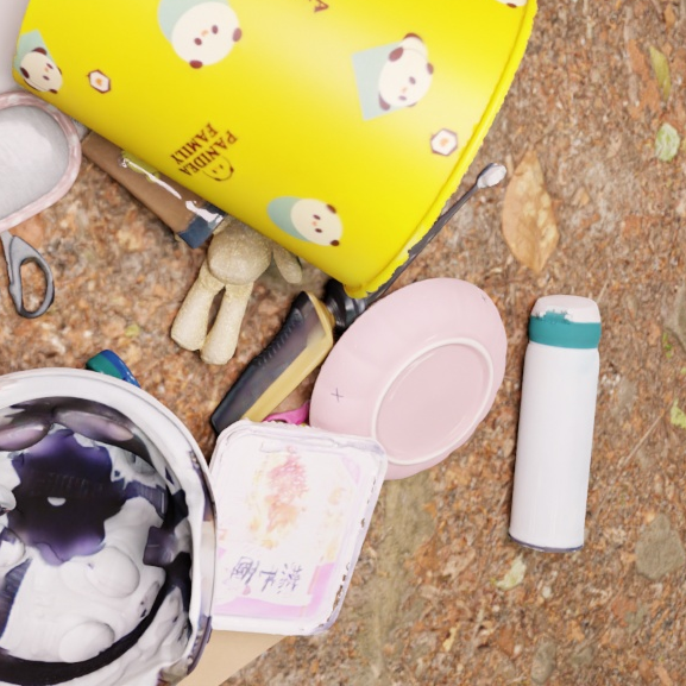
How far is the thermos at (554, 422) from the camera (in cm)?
98.4
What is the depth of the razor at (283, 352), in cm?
86.7
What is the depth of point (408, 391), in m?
0.873
